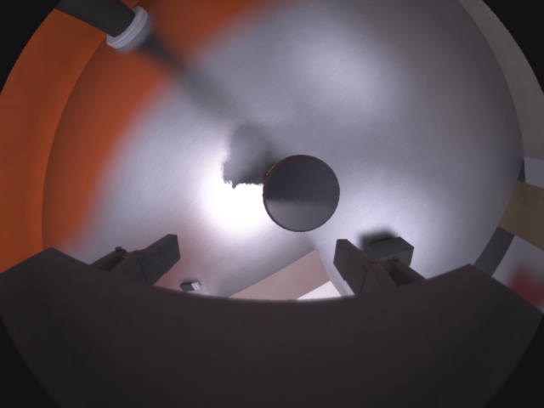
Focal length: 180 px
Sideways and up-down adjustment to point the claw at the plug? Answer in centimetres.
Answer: 12.1 centimeters left, 12.8 centimeters down
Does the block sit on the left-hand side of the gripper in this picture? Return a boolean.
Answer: false
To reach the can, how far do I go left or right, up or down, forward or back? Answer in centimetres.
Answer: 4.1 centimeters right, 2.8 centimeters up, 7.7 centimeters forward
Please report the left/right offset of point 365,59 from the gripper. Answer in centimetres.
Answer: 13.9 centimeters right
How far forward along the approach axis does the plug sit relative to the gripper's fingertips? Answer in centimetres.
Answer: 11.8 centimeters
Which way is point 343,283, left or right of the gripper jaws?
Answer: right
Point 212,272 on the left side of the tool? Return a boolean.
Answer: true
